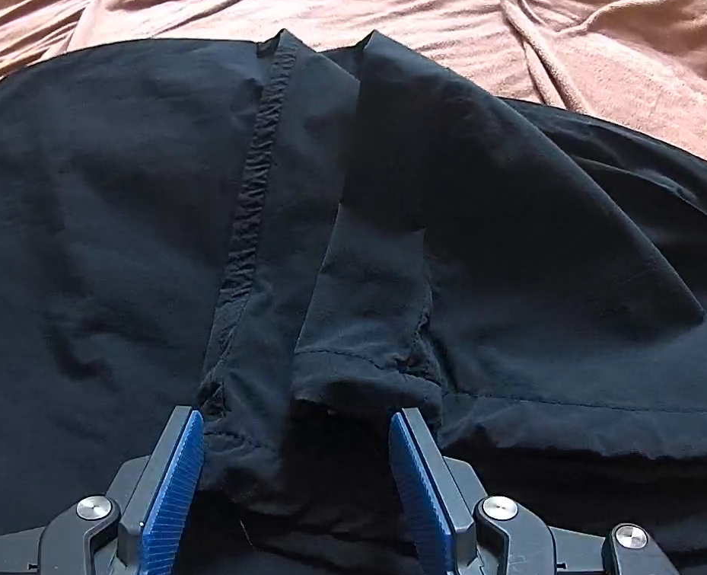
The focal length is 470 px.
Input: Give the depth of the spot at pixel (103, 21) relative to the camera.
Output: ~29.3 centimeters
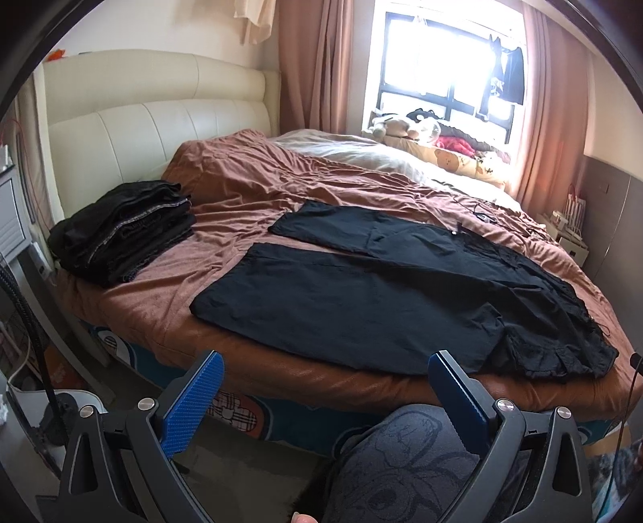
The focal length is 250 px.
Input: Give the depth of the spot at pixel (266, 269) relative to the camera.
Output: ~42.2 centimeters
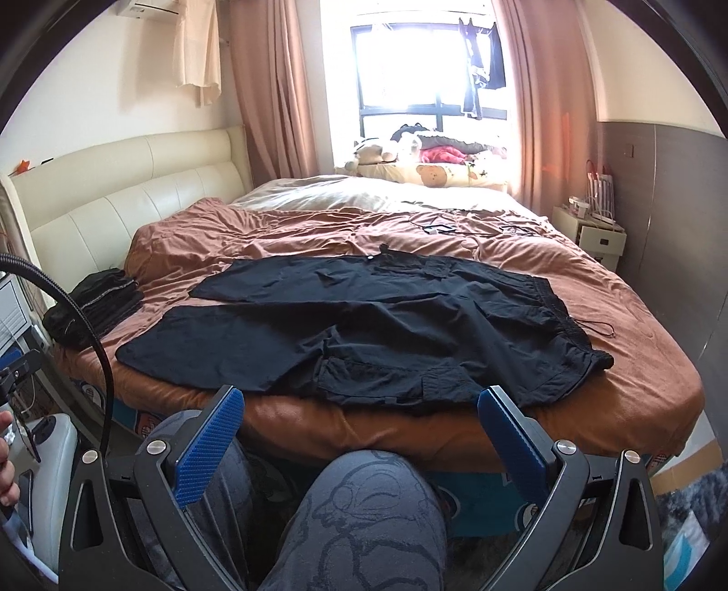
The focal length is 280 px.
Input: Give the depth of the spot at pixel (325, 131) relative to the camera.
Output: ~166.8 centimeters
